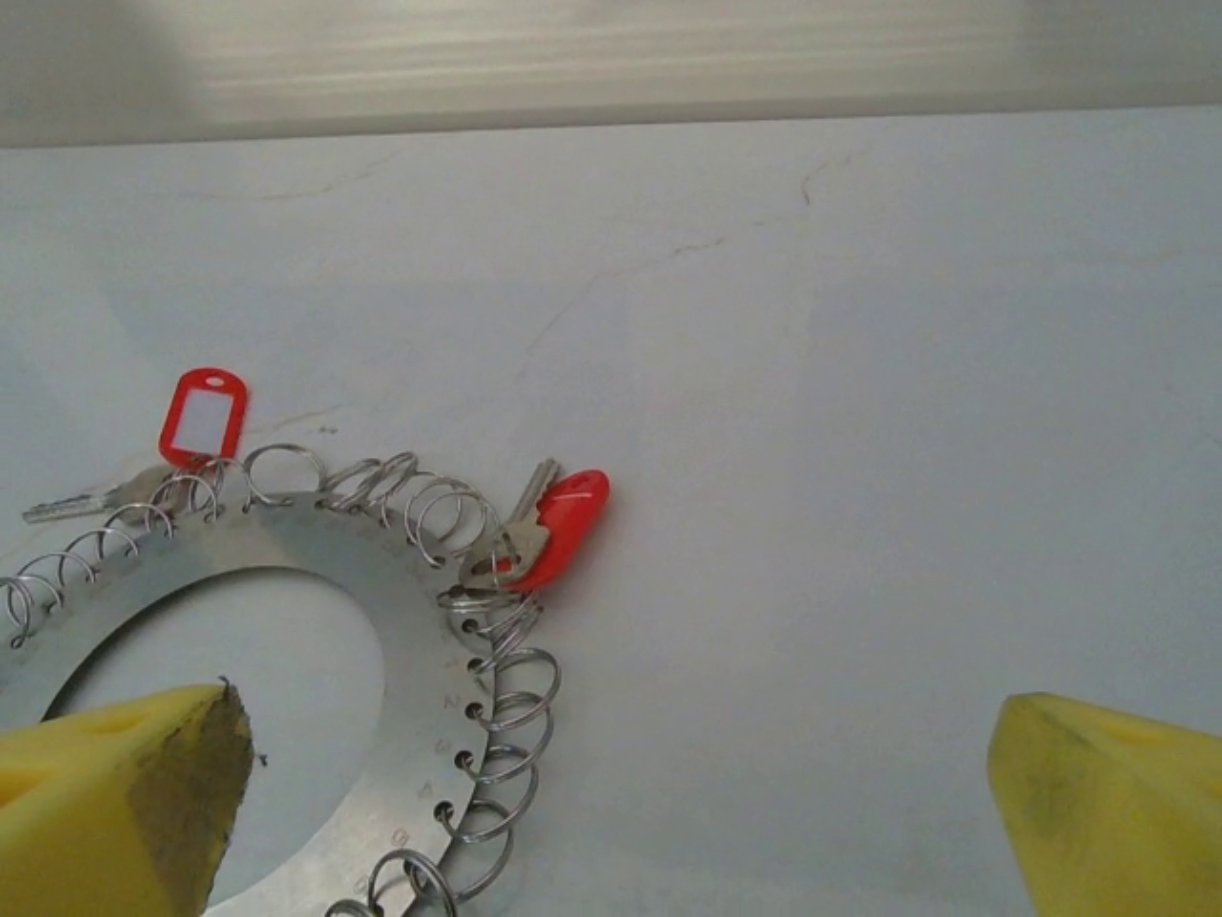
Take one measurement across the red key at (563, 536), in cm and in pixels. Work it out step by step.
Actual size ≈ 1.4 cm
Endpoints: (538, 519), (578, 546)
Size in pixels = √((578 - 538)² + (546 - 519)²) = 48 px
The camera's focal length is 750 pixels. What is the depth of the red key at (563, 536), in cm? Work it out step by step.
Distance from the camera = focal length · actual size / size in pixels = 750 · 1.4 / 48 = 21.9 cm
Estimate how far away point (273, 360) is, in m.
0.28
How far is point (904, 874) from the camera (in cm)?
14.8
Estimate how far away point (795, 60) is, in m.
0.39
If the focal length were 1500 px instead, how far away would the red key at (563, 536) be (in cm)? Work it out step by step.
Distance from the camera = focal length · actual size / size in pixels = 1500 · 1.4 / 48 = 43.8 cm
